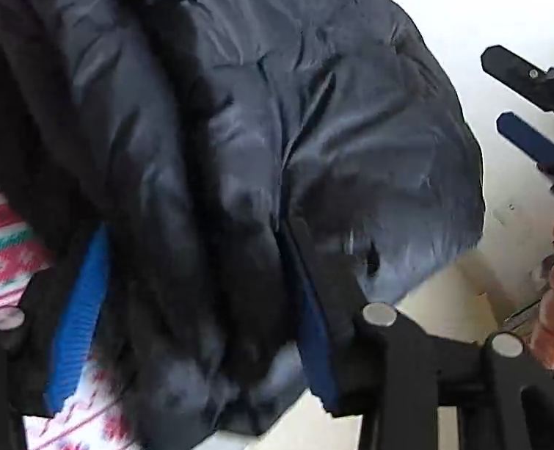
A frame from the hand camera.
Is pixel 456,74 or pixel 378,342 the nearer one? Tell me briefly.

Pixel 378,342, I think.

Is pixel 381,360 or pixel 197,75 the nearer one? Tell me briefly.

Pixel 381,360, I think.

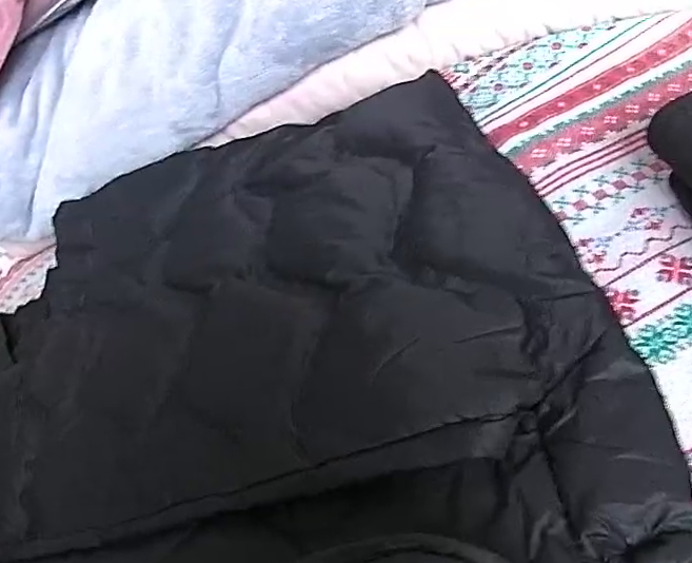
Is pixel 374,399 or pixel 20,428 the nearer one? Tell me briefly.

Pixel 374,399, I think.

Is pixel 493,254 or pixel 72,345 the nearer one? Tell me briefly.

Pixel 493,254, I think.

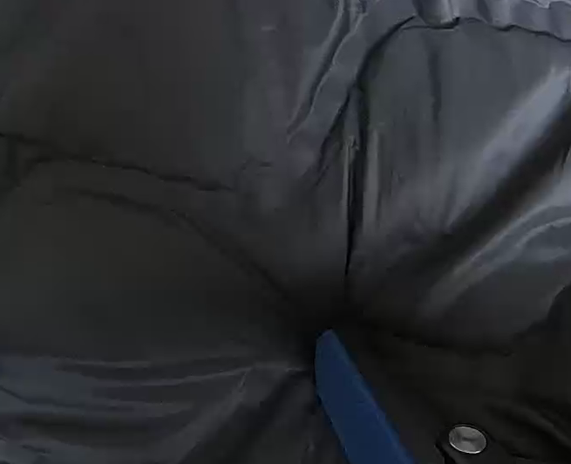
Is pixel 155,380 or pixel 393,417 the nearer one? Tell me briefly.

Pixel 393,417, I think.

